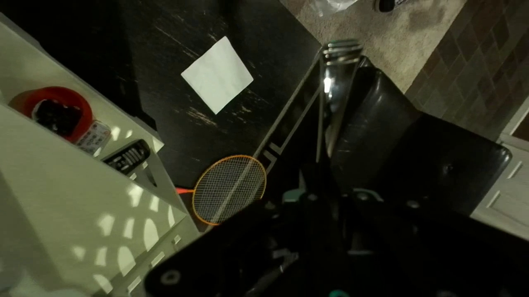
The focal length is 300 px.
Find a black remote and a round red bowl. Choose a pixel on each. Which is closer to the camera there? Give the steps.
Black remote: pixel (131, 156), depth ≈ 74.7 cm
Round red bowl: pixel (26, 100), depth ≈ 59.7 cm
Comparison: 59.7 < 74.7
Closer: round red bowl
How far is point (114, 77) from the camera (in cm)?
76.4
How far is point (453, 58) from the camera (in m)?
2.23
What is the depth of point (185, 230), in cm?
54.2
